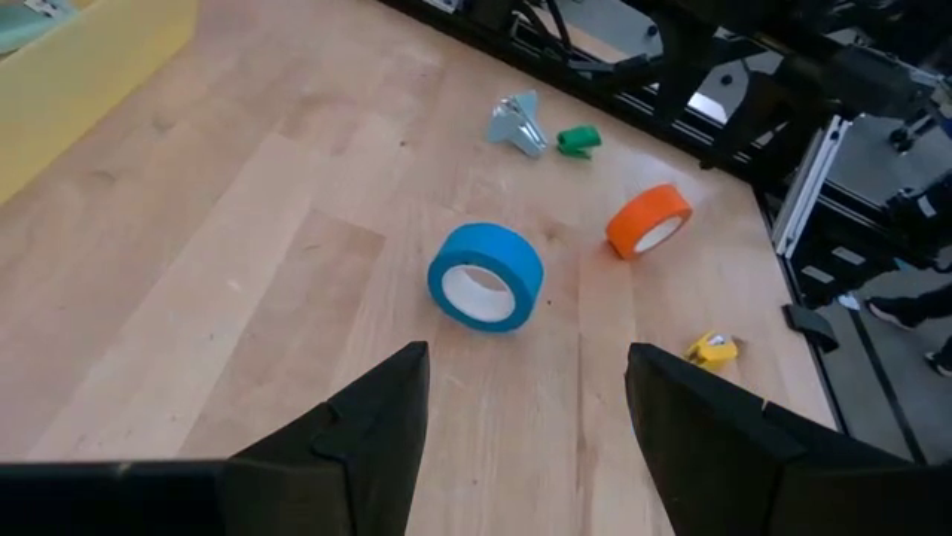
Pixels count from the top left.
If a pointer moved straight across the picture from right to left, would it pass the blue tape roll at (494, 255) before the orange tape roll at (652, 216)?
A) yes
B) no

B

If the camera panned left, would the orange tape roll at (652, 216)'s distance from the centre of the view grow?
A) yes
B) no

A

